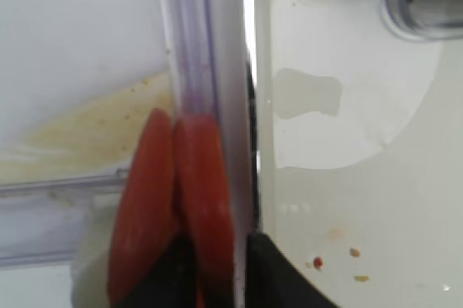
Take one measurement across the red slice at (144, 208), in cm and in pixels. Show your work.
True size: about 1.3 cm
Edges: (120, 203), (171, 214)
Size in pixels = sqrt((171 - 120)^2 + (214 - 203)^2) = 52 px
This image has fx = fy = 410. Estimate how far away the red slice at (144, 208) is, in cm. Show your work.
Distance from the camera = focal length * true size / size in pixels = 410 * 1.3 / 52 = 10.2 cm
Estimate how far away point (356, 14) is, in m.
0.13
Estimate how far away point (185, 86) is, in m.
0.14
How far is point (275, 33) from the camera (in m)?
0.13
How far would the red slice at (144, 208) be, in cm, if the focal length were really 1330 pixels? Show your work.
Distance from the camera = focal length * true size / size in pixels = 1330 * 1.3 / 52 = 33.2 cm
